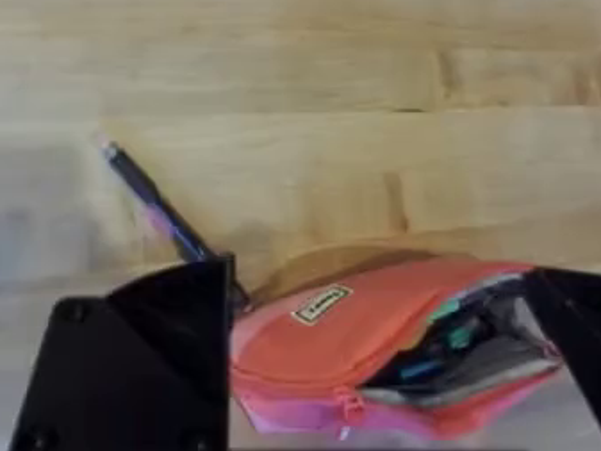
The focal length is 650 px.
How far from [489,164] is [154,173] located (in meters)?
0.277

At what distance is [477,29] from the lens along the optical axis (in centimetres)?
52.8

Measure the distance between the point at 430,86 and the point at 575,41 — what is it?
16.9 centimetres

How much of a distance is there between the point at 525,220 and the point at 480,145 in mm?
76

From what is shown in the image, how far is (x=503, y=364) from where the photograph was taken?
44.8 cm

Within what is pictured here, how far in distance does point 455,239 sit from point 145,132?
10.07 inches

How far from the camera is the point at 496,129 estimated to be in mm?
535

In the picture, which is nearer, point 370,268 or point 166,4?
point 166,4

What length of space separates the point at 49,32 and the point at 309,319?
0.743ft

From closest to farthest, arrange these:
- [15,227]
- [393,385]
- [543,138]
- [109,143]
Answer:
1. [15,227]
2. [109,143]
3. [393,385]
4. [543,138]

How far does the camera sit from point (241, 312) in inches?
16.29

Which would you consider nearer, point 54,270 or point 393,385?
point 54,270

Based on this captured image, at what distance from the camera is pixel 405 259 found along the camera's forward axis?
488mm

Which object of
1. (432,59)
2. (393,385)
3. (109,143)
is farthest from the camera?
(432,59)

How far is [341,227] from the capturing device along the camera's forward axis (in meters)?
0.459

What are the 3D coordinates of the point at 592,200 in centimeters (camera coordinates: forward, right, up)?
(59.3, 25.2, 2.2)

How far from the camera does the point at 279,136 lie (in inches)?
17.13

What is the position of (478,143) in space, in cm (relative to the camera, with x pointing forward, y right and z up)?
(52.6, 13.8, 6.4)

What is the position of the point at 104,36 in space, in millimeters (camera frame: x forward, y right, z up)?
(377, -117, 113)

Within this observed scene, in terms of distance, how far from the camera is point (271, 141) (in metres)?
0.432

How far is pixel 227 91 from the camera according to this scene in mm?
417

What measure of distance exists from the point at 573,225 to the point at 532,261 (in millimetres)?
57

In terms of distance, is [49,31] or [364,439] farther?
[364,439]
